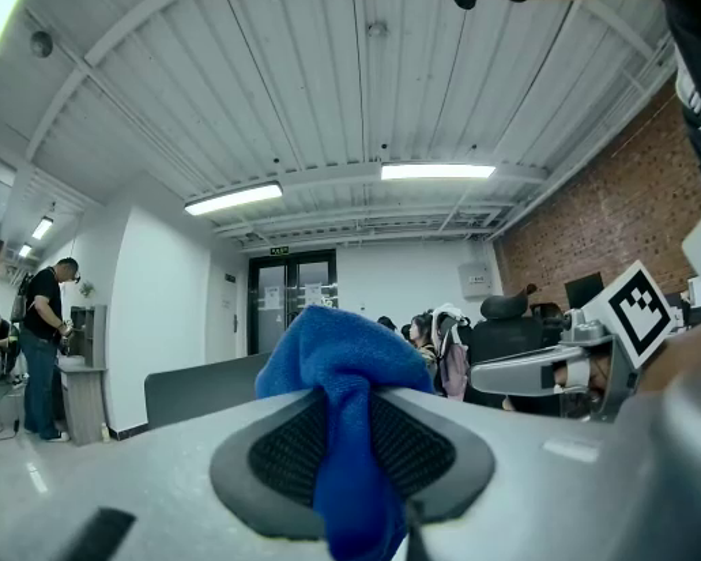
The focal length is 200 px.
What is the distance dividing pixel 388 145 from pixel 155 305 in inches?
124.16

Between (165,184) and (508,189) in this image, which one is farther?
(508,189)

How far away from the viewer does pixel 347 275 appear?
3.909 m

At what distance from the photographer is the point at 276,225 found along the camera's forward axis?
10.050 feet

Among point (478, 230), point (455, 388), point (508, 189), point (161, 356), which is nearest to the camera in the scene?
point (455, 388)

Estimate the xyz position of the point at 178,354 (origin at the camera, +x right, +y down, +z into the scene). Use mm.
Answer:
(-2142, 921, 2009)

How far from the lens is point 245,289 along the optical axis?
3.869 m

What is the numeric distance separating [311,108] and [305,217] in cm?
161.4

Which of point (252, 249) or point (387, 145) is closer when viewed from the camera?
point (387, 145)

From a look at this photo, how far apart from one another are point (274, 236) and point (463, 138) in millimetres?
3417

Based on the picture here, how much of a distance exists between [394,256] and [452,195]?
1.522 m

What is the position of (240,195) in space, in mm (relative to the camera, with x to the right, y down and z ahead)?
(-1121, -885, 1870)

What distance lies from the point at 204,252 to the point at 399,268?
132.38 inches

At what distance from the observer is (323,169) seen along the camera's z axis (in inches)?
87.47

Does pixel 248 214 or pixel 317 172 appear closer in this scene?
pixel 317 172

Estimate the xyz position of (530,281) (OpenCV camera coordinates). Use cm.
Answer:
(287.3, -1.1, 272.0)

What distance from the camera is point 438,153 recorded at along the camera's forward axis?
2111 mm

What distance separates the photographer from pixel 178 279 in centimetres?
218.1

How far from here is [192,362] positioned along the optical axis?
2.217m

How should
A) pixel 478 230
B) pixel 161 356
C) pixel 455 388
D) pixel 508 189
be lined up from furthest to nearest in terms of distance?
1. pixel 478 230
2. pixel 508 189
3. pixel 161 356
4. pixel 455 388

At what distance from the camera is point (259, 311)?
3901mm

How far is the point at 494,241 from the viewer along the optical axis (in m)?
3.638

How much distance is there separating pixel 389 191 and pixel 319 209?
1081 millimetres
